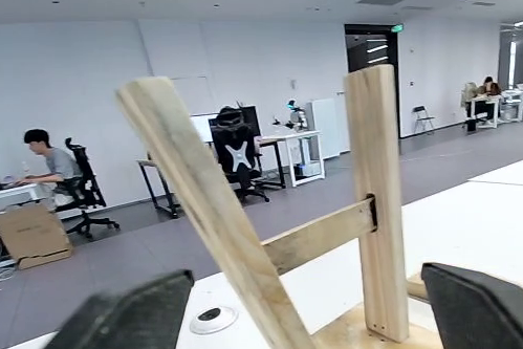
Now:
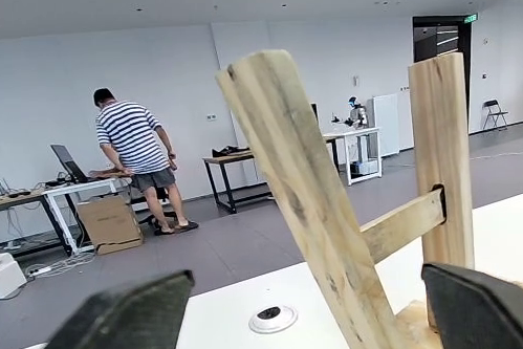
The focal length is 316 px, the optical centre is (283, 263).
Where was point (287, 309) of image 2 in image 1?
[228, 310]
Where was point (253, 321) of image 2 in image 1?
[193, 323]
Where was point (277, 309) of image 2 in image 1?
[217, 310]
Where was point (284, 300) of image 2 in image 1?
[226, 301]
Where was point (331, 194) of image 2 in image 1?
moved
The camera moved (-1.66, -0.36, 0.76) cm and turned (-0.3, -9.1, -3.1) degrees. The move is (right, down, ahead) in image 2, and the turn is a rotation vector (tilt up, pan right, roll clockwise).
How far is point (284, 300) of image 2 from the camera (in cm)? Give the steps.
Match in image 1: (226, 301)
Lens distortion: small
Without the rotation = (226, 301) rotated by (0.3, 9.1, 3.1) degrees = (275, 297)
Disparity in x = 275 - 284 = -9 px, too small to triangulate
Estimated depth ≈ 42.8 cm
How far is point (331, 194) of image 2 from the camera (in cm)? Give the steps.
Match in image 1: it moved, so can't triangulate
Estimated depth ≈ 15.8 cm
